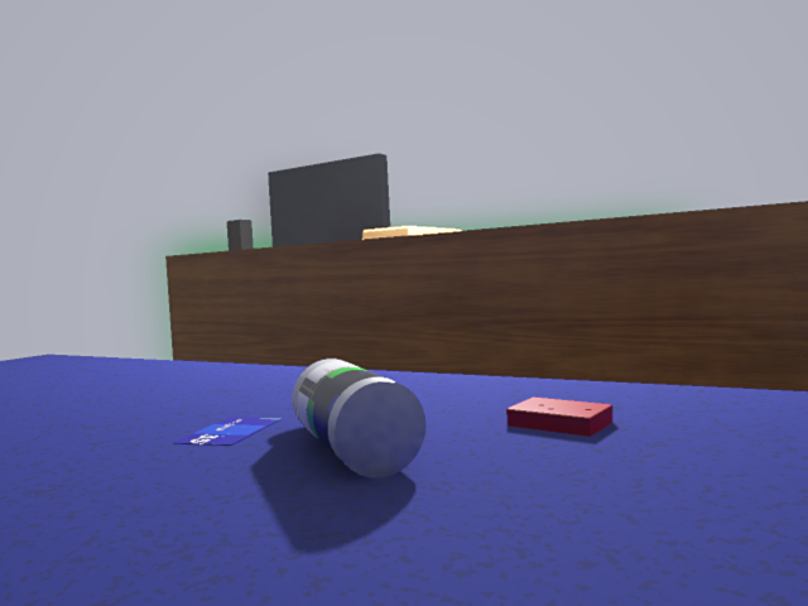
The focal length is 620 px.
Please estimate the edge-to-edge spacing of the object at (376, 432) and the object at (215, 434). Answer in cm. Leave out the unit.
3
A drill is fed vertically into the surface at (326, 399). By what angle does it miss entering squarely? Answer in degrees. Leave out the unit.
58
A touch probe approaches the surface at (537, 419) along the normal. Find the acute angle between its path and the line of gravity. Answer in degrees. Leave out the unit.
89
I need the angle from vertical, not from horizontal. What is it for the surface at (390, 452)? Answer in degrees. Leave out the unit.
0
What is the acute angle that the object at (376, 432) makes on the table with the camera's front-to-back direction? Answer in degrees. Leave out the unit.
22
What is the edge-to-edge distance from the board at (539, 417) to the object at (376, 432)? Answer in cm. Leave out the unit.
10
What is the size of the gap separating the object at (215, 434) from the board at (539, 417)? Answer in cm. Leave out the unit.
20
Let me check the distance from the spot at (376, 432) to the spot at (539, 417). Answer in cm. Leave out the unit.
15
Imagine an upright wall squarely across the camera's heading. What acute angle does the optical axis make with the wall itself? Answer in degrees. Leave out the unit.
87
